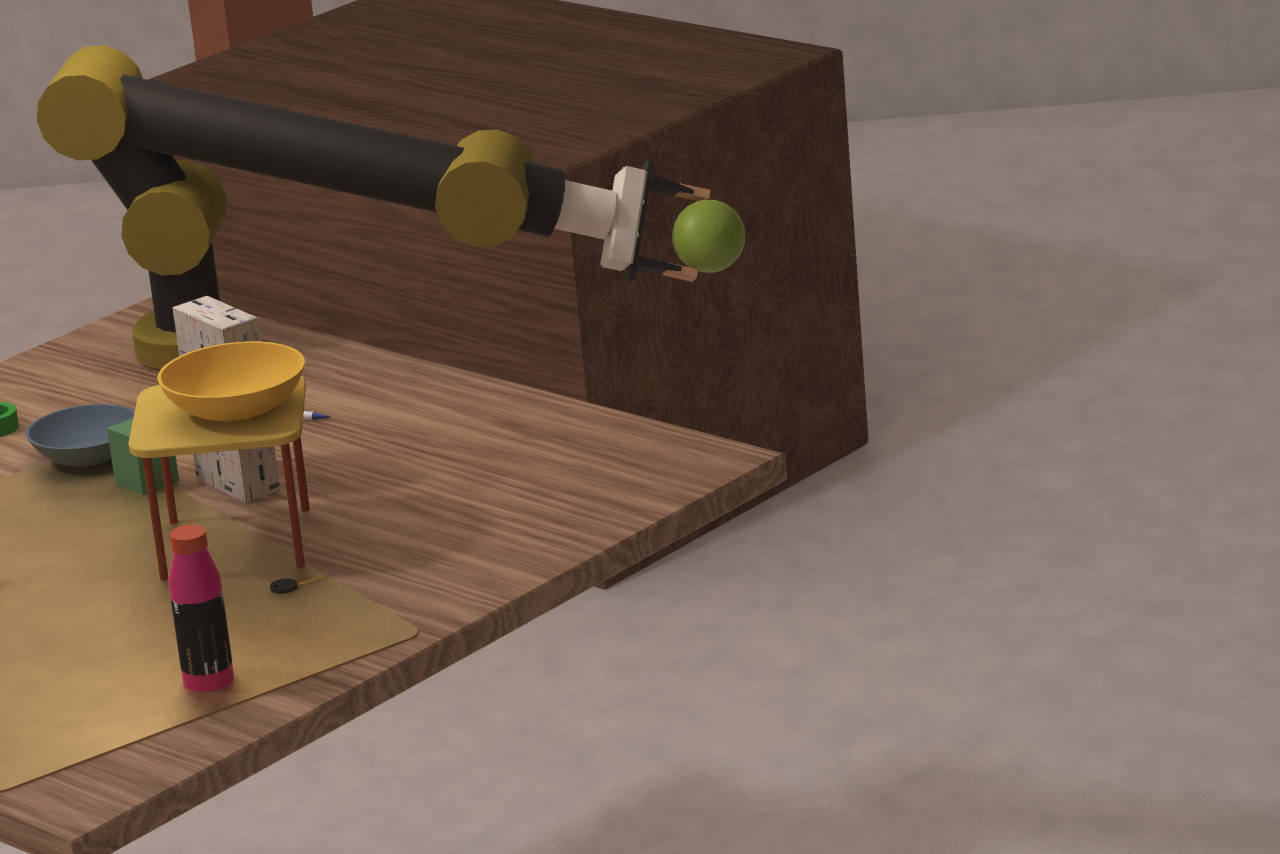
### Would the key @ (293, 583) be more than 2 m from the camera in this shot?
yes

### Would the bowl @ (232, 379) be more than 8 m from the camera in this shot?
no

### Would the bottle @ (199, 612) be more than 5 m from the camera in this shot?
no

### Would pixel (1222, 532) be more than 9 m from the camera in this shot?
no

